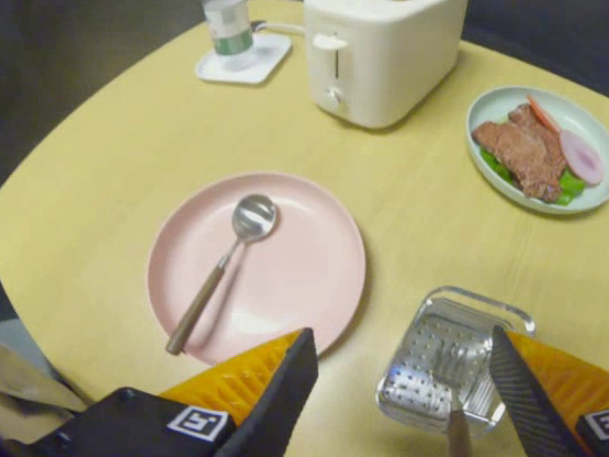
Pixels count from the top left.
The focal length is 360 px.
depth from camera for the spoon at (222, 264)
About 13.1 inches.

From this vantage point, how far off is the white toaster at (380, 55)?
About 12.1 inches.

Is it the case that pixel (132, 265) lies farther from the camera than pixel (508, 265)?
Yes.

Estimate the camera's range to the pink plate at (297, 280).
About 13.3 inches.

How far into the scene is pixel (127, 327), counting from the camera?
About 13.8 inches.

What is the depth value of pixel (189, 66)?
About 22.4 inches.

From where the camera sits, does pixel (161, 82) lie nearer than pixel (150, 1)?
Yes.

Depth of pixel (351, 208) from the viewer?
About 14.8 inches.

